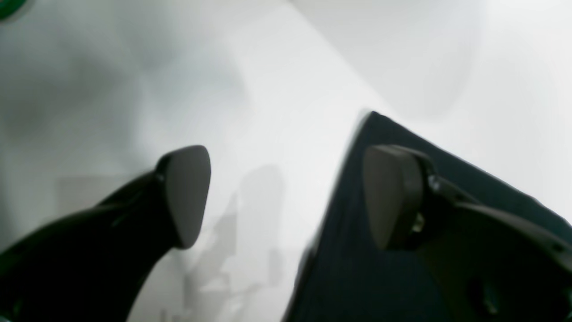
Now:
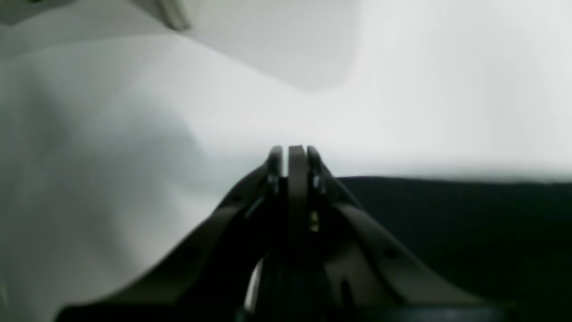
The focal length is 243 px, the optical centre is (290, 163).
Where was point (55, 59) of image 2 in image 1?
out of view
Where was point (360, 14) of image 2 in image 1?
[466, 52]
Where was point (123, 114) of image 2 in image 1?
[188, 76]
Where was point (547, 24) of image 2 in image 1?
out of view
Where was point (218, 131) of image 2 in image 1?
[290, 133]
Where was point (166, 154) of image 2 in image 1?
[228, 140]
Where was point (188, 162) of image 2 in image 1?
[250, 156]
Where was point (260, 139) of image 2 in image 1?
[332, 156]
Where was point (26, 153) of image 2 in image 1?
[60, 84]
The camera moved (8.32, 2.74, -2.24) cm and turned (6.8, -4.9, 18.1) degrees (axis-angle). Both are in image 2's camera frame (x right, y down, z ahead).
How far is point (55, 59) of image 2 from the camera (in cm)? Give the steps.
Same point in image 1: out of view, so can't triangulate
Estimated depth ≈ 25.3 cm
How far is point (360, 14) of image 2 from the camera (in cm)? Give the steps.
Same point in image 1: (466, 52)
Lens distortion: small
With the camera's turn undone = (466, 52) rotated by (-6.8, 4.9, -18.1) degrees = (448, 28)
Disparity in x = 448 − 360 = 88 px
Pixels from centre = 448 − 290 = 158 px
Depth = (focal length × move right − pixels from centre × move ahead) ÷ disparity = (243 × 8.32 − 158 × (-2.24)) ÷ 88 = (2021.76 − (-353.92)) ÷ 88 = 2375.68 ÷ 88 = 27.0 cm
